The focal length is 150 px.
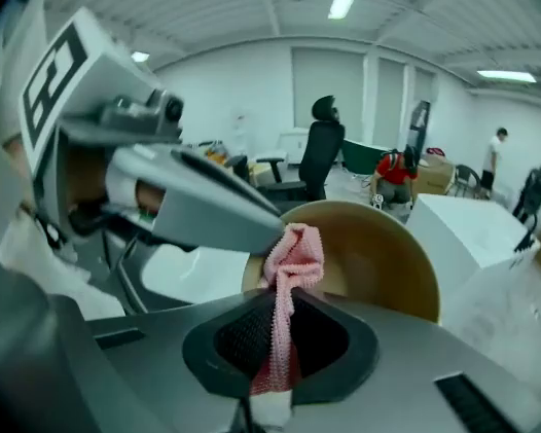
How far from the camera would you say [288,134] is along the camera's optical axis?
2.721 m

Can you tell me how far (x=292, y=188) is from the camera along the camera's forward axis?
2.845ft

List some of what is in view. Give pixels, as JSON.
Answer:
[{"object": "cloth", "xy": [293, 252]}]

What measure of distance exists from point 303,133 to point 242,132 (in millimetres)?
1229

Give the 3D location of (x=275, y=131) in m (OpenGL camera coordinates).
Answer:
(0.074, 1.797, -2.999)

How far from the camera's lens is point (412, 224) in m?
0.947

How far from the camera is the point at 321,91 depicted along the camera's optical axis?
2482 millimetres

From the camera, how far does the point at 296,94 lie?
2595 mm

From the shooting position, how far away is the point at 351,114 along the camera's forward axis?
2646 mm

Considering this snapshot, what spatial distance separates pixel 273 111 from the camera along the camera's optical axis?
2776 millimetres

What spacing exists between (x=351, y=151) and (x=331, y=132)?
2172 millimetres

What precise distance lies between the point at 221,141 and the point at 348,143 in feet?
8.833

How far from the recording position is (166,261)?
1.738 feet

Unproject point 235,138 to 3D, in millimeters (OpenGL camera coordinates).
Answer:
(-749, 1592, -2947)

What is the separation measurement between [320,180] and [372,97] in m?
3.114

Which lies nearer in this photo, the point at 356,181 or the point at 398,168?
the point at 398,168

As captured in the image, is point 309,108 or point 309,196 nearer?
point 309,196

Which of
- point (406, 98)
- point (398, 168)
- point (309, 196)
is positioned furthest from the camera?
point (406, 98)
